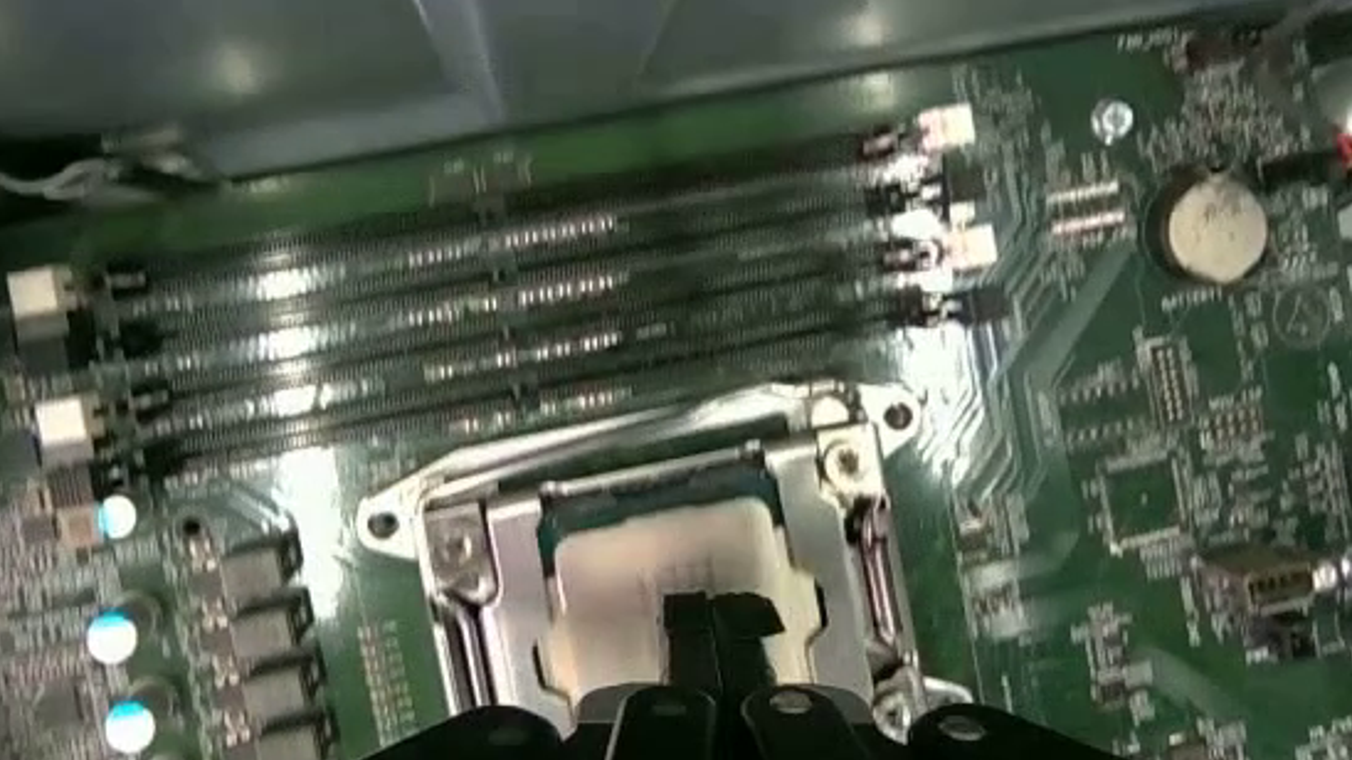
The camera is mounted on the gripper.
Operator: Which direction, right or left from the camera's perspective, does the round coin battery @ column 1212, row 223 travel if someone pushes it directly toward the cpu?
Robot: Left.
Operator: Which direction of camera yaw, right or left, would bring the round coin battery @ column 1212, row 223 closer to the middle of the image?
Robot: Right.
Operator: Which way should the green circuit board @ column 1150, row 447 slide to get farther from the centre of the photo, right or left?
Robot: Right.
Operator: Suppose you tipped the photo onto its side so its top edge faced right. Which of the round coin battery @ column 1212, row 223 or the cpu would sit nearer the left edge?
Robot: The cpu.
